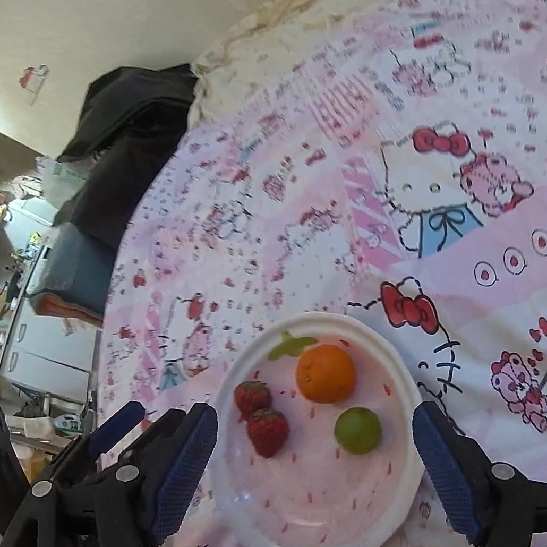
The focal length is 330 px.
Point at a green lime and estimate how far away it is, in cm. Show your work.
Location: (355, 429)
Endpoints: (334, 430), (381, 430)
Span in the image = 381 - 334 = 47 px
True span ≈ 3.1 cm
Depth = focal length × true span / span in the image = 330 × 3.1 / 47 = 21.8 cm
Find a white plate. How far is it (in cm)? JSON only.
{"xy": [314, 509], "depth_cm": 22.3}
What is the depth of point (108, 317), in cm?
45.4
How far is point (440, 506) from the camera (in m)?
0.164
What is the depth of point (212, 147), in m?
0.585
